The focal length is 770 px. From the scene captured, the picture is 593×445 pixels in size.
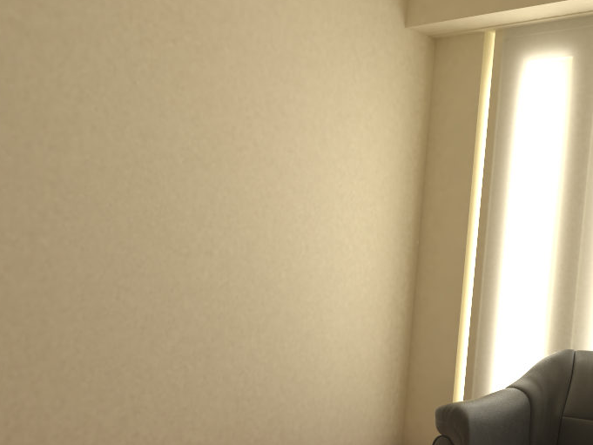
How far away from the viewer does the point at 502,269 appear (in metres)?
4.46

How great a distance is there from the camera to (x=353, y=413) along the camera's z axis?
15.0 feet

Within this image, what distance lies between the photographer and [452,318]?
4.70m

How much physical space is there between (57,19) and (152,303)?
51.5 inches

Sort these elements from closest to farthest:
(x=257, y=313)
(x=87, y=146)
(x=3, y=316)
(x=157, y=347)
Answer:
(x=3, y=316), (x=87, y=146), (x=157, y=347), (x=257, y=313)

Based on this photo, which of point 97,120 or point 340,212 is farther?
point 340,212

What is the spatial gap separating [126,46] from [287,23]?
3.25 feet

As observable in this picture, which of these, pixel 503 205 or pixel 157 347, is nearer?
pixel 157 347

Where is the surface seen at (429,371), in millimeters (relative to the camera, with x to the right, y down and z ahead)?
(823, 922, 4796)

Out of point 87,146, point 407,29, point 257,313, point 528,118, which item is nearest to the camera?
point 87,146

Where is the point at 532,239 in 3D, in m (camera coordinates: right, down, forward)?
(1.30, 0.09, 4.34)

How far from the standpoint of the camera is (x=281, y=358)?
4.14 meters

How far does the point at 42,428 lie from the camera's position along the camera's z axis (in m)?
3.19

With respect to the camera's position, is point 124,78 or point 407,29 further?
point 407,29

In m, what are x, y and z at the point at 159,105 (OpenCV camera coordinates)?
(-0.62, -0.53, 3.52)

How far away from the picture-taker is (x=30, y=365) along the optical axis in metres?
3.14

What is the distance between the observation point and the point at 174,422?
3669 millimetres

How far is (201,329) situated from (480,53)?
2.35 metres

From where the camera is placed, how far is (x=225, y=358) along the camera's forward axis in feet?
12.7

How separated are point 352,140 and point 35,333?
211 cm

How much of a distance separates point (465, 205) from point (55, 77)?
256 cm

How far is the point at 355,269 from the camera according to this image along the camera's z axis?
4.52m

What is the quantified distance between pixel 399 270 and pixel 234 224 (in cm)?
136
